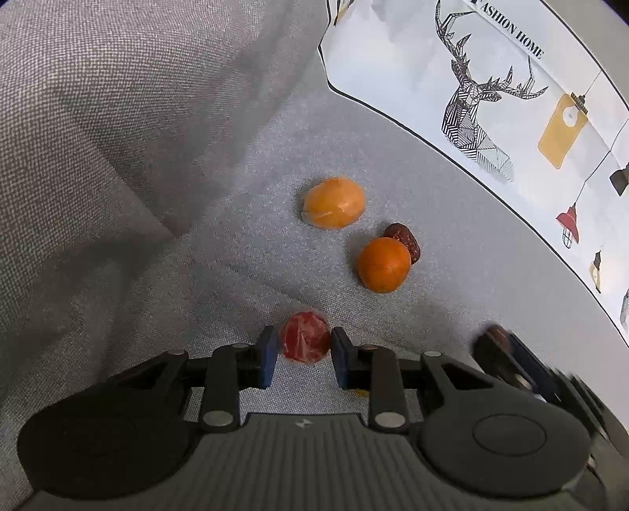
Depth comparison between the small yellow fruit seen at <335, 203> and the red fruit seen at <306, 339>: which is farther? the small yellow fruit
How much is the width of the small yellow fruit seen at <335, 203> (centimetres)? 4.1 centimetres
